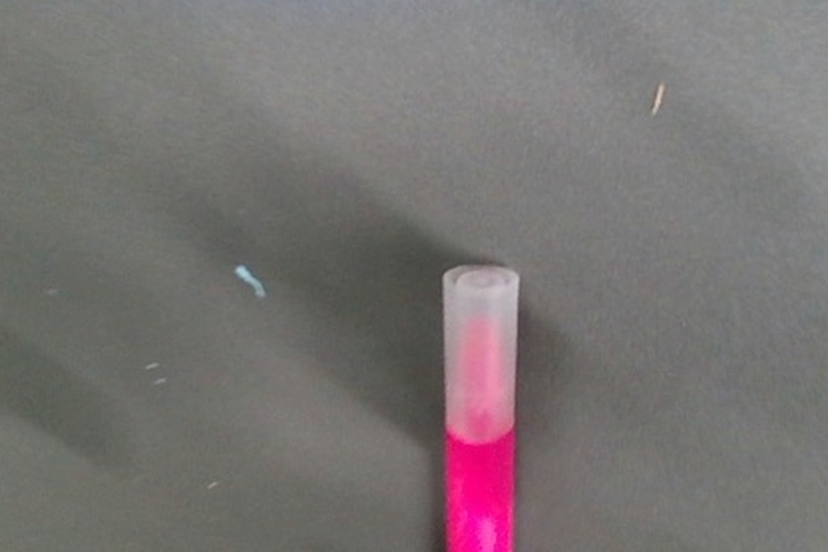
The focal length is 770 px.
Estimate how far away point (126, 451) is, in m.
0.196
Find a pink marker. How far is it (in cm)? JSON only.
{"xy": [482, 293], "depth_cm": 16.0}
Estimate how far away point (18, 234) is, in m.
0.173
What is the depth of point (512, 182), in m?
0.158
